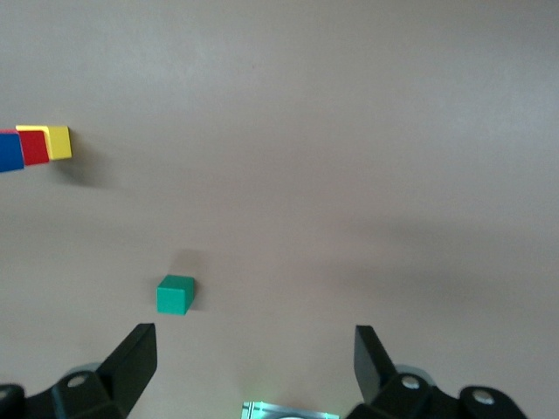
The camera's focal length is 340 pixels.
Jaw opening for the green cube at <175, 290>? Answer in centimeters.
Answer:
roughly 6.2 centimeters
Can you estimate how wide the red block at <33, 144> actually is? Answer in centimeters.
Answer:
Around 3.4 centimeters across.
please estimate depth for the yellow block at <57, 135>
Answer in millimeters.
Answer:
I'd say 525 millimeters.
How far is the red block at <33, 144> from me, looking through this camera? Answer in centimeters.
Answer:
About 48.1 centimeters from the camera.
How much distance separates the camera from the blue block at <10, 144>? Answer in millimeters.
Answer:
It's about 443 millimeters away.
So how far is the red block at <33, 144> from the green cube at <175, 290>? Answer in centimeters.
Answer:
I get 30.3 centimeters.
